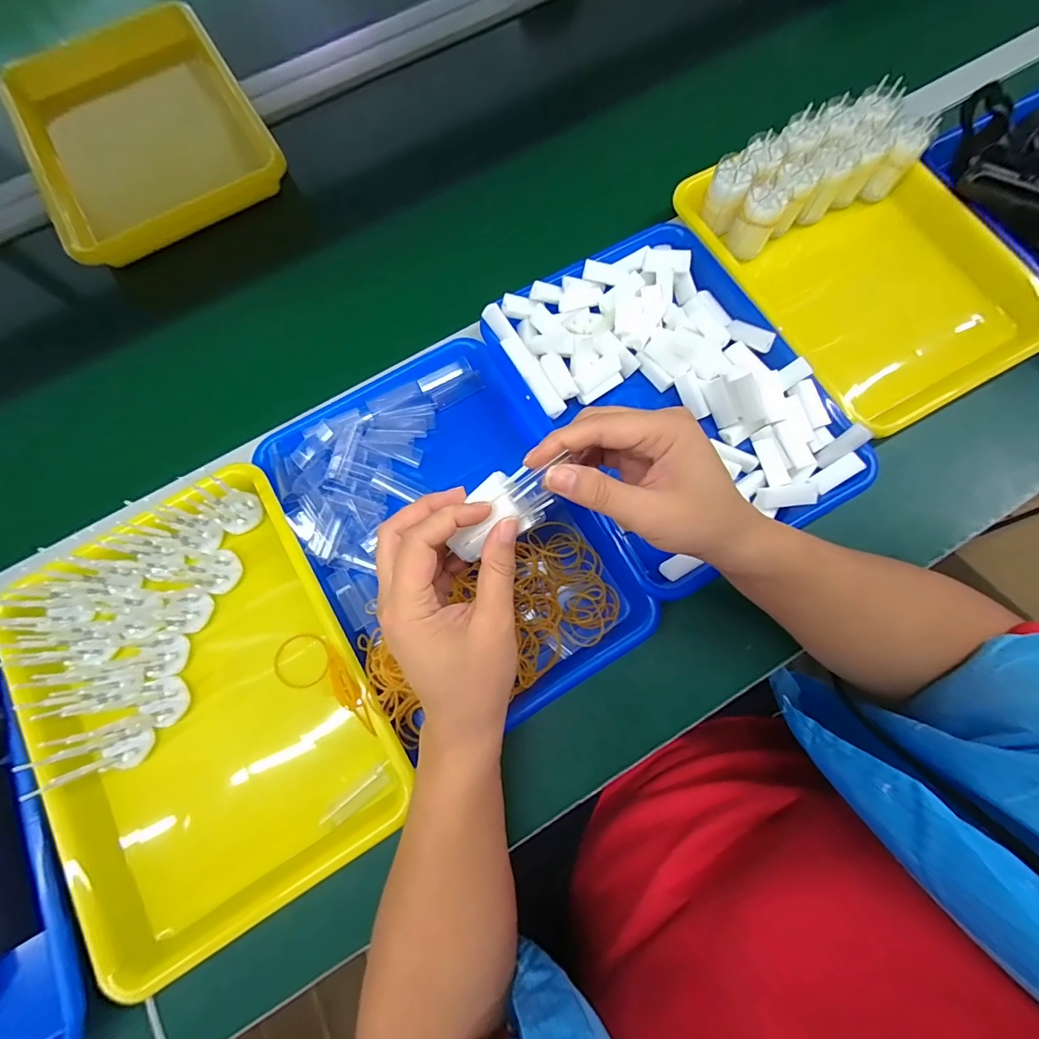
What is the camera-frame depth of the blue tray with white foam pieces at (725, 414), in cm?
41.8
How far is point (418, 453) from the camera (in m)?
0.372
